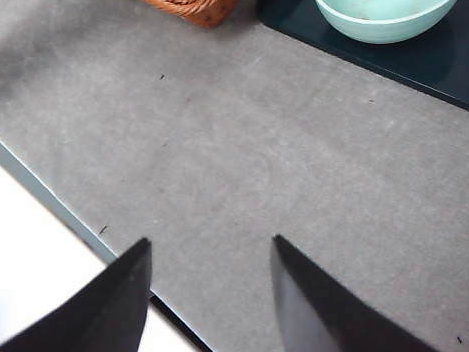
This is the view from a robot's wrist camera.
1. Left or right: where is the tray near (464, 62) relative to the jaws?
Right
2. Measured only along the gripper's pointing direction, how far away from the fingertips is the tray near (464, 62)? Round it.
About 25 centimeters
